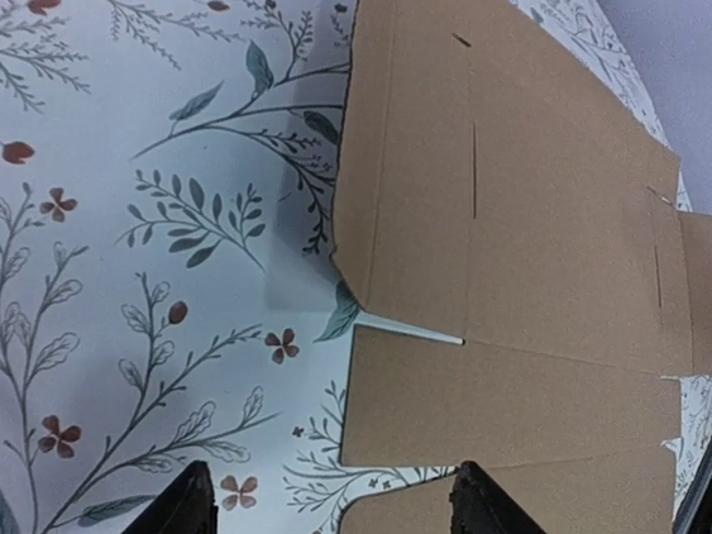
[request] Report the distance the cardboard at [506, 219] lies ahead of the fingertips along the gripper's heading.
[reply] 14.6 centimeters
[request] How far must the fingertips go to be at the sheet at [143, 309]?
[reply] 8.2 centimeters
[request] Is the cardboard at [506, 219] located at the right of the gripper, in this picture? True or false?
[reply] true
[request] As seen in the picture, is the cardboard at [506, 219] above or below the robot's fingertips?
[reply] above
